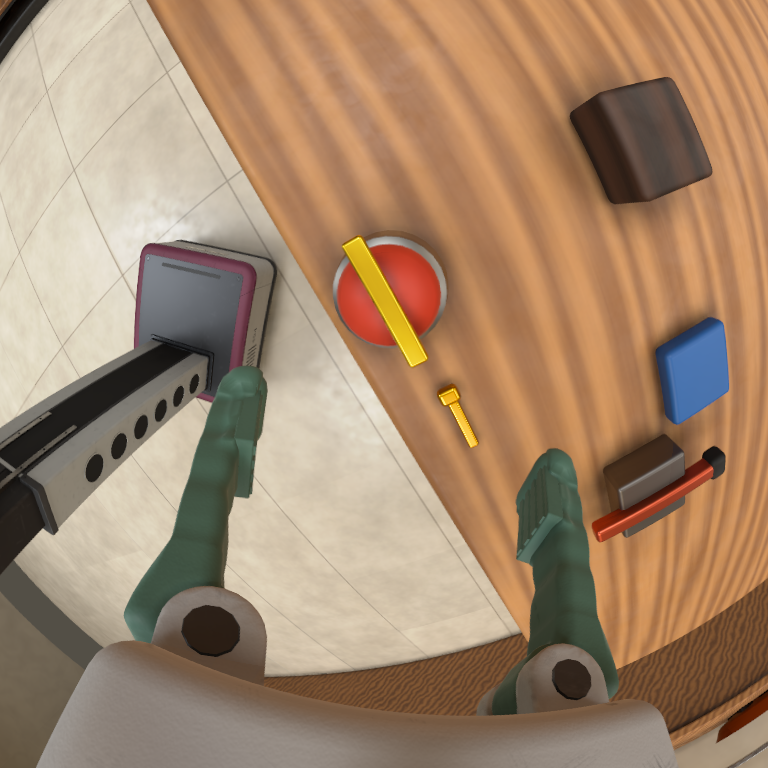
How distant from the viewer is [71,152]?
35.76 inches

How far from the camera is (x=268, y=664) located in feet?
6.93

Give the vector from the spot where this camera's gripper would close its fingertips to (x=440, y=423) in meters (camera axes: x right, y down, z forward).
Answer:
(0.052, 0.020, 0.248)

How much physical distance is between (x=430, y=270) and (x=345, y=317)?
71mm

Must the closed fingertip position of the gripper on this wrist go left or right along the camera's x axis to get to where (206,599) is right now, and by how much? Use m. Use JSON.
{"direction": "left", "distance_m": 0.035}

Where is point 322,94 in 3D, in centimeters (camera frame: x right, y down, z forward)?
(-5.6, -26.5, 26.5)

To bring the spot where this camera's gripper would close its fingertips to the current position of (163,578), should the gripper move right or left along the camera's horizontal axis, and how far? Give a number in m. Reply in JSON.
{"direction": "left", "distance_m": 0.045}

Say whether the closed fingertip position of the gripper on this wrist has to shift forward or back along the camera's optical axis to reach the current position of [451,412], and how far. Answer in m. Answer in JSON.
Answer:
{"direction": "forward", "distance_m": 0.236}

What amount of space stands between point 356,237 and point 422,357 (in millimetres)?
94

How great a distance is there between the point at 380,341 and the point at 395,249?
2.70 inches

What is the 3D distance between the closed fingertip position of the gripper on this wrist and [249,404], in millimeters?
56

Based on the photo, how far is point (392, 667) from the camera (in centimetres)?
192.8

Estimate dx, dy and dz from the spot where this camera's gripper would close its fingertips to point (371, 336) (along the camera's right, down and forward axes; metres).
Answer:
(-0.016, -0.056, 0.137)

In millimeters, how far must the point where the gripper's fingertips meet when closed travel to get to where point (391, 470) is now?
1243

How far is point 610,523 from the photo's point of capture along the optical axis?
35.6 cm

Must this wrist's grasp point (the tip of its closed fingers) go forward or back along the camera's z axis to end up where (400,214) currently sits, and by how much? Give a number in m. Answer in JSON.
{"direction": "forward", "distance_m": 0.173}

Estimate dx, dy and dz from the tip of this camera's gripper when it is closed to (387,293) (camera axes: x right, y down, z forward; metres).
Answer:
(-0.004, -0.082, 0.109)

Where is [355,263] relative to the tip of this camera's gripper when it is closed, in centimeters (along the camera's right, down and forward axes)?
(-2.5, -10.1, 10.2)

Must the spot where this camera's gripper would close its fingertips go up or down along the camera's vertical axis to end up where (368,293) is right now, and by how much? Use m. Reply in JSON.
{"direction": "up", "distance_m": 0.082}

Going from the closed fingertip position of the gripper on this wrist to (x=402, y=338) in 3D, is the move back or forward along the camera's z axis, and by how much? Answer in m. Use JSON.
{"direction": "forward", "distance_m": 0.120}
